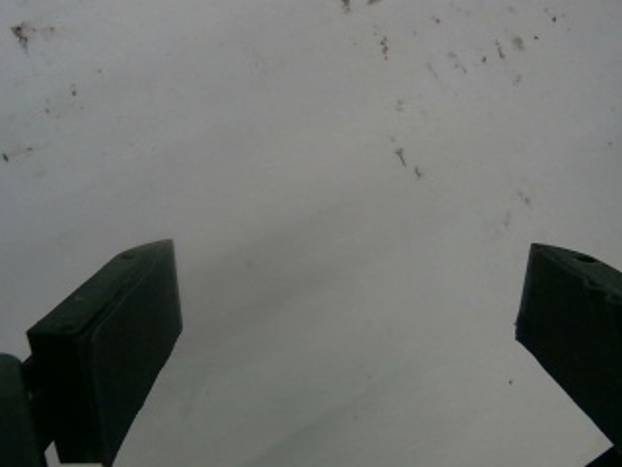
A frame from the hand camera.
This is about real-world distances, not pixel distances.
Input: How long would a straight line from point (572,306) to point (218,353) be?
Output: approximately 4.6 inches
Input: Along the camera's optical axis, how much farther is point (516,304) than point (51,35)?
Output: approximately 1.6 inches
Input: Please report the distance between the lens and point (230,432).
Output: approximately 6.1 inches
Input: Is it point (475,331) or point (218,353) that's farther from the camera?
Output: point (475,331)
